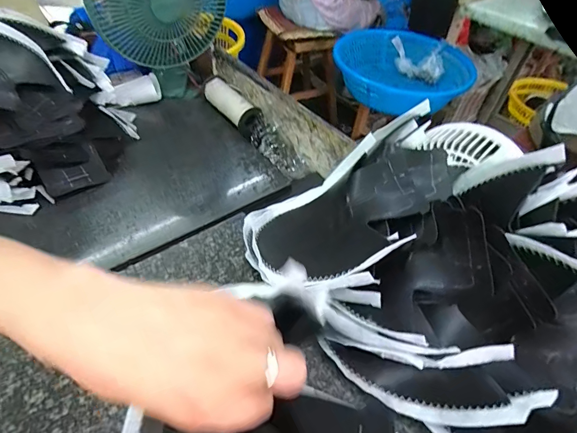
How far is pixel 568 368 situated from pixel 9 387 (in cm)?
55.2

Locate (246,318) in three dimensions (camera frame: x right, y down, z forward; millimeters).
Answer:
(-24, 59, 212)

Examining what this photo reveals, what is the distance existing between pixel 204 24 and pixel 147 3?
0.102 metres

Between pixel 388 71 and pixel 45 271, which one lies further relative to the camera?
pixel 388 71

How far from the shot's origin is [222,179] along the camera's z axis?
2.016 ft

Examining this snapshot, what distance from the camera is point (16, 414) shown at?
14.23 inches

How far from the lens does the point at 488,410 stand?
1.150 ft

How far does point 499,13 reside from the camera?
4.342ft

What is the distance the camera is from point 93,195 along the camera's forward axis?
57.2 cm

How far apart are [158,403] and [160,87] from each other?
707mm

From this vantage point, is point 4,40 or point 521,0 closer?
point 4,40

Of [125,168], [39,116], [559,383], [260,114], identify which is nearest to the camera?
[559,383]

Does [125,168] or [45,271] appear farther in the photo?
[125,168]

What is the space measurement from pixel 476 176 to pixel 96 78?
0.571 m

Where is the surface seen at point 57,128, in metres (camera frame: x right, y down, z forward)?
(-0.344, -0.131, 0.543)

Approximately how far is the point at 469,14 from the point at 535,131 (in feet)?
2.087

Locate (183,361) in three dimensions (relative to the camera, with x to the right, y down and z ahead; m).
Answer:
(-0.054, 0.074, 0.188)

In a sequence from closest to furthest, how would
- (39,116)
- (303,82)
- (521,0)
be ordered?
(39,116)
(521,0)
(303,82)

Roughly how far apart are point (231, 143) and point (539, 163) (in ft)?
1.596

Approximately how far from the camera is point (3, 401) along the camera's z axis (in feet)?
1.207

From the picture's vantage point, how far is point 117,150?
2.104 ft

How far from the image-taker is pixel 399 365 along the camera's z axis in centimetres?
39.0

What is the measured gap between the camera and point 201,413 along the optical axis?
18.7 centimetres
